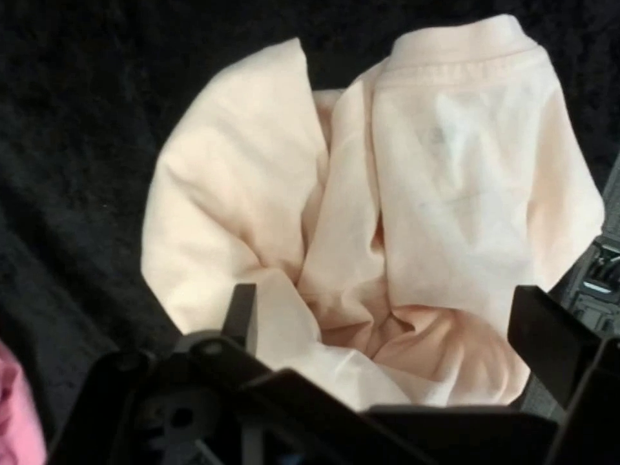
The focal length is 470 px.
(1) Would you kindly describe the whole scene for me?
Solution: A crumpled, pale peach piece of clothing lies on a dark, velvety surface. Black gripper parts reach in from the bottom of the view. A bit of bright pink material shows at the lower left, and part of a dark grey and black object is visible at the right edge.
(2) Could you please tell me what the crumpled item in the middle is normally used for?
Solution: Wearing as clothing
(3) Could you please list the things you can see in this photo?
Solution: Peach garment, black gripper, dark cloth, pink fabric, grey-black object
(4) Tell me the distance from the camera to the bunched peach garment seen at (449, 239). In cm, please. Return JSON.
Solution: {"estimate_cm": 21.5}
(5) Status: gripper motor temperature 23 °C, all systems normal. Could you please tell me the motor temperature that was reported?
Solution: The reported gripper motor temperature is 23 °C.
